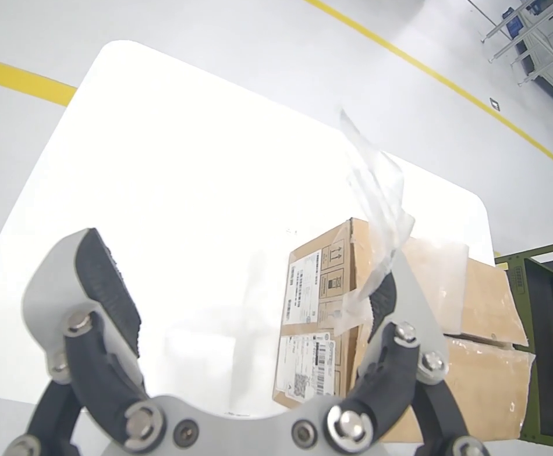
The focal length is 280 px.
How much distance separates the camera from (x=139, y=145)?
0.432 meters

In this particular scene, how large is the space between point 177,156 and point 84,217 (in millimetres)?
173

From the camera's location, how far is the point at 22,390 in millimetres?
273

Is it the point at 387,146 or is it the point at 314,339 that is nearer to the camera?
the point at 314,339

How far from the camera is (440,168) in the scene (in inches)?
76.91

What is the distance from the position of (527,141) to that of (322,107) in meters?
2.439

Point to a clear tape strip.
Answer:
[378,200]

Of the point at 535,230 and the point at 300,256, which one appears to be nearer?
the point at 300,256

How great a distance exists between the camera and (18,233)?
0.320 meters

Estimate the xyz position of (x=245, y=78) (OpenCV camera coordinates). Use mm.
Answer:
(-158, -773, 1443)

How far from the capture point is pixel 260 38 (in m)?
1.590

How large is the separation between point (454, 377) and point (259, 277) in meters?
0.285

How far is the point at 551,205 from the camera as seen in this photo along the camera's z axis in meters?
2.579

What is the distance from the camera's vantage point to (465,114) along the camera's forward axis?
2369mm

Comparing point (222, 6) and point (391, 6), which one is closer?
point (222, 6)

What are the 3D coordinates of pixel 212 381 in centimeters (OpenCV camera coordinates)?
(-8.9, 21.4, 37.1)

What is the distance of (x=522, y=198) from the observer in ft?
7.698

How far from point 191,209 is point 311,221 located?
22.2 cm
